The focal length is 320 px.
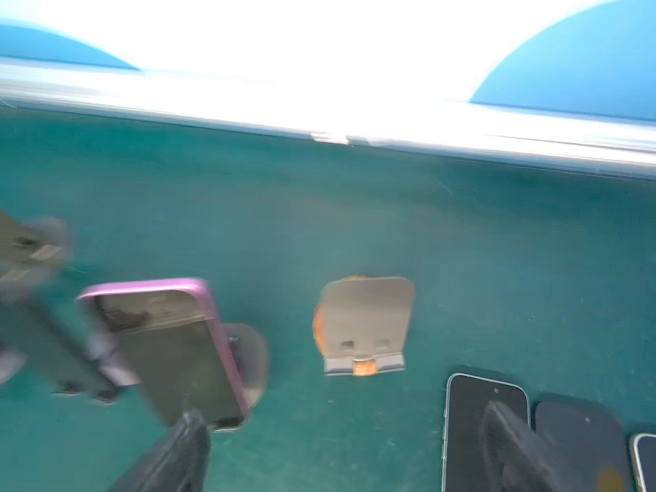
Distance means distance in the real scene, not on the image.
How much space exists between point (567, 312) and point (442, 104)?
238 mm

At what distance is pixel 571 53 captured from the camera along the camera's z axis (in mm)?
296

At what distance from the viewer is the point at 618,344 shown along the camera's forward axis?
30.9 cm

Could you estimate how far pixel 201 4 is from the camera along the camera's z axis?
0.330m

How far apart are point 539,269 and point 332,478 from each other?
0.935ft

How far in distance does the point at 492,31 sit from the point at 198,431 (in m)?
0.364

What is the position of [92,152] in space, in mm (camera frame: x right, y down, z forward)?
(-328, -123, 464)

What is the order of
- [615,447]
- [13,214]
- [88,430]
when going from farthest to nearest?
[13,214]
[88,430]
[615,447]

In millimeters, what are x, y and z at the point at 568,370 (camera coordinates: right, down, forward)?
(229, 110, 304)

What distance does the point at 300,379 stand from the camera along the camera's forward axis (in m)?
0.322

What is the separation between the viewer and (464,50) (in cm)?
31.6

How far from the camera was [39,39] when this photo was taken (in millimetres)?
407

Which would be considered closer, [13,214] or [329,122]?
[329,122]

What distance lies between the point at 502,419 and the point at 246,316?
29.9 cm

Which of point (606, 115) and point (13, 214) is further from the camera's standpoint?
point (13, 214)

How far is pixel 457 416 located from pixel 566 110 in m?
0.321

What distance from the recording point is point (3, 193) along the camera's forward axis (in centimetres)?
44.6

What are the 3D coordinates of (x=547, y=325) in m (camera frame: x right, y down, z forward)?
(0.222, 0.075, 0.322)

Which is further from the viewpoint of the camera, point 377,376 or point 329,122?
point 329,122

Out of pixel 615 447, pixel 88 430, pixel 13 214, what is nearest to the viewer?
pixel 615 447

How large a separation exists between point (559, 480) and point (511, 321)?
0.298 meters

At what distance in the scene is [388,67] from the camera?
347 millimetres

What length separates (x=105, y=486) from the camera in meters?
0.302
